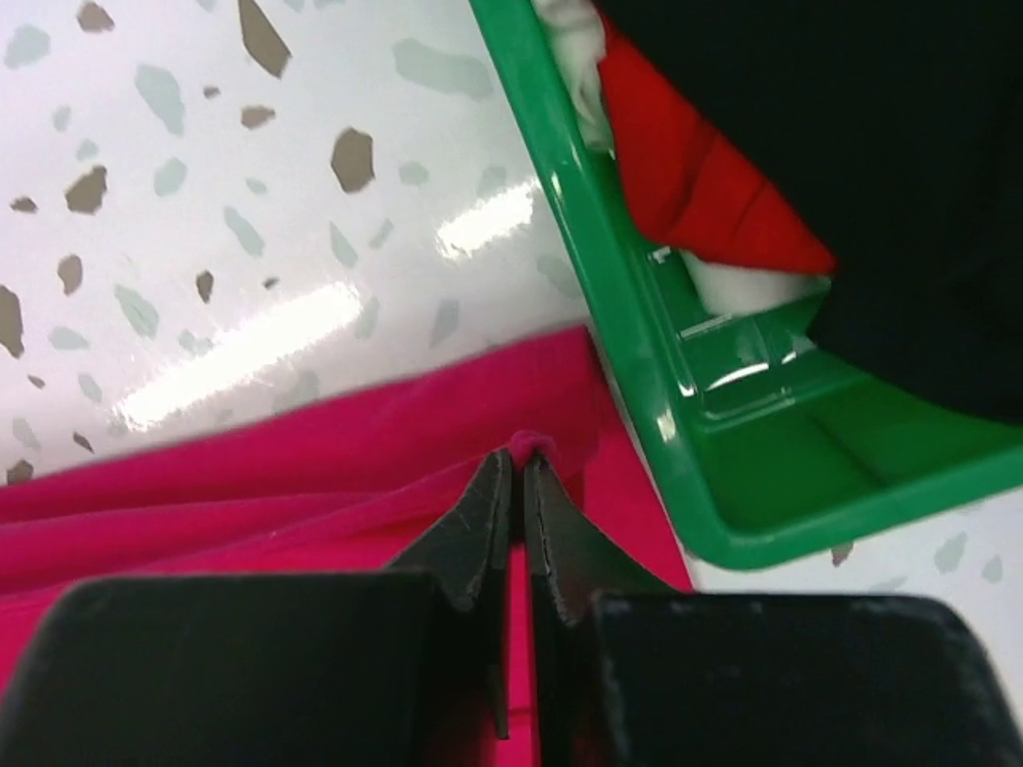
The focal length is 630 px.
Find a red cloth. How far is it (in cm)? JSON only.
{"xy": [697, 198], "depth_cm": 15.4}
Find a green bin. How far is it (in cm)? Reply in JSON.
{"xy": [784, 454], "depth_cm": 18.1}
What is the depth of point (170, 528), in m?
0.21
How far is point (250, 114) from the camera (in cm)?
19.6
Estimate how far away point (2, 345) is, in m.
0.22
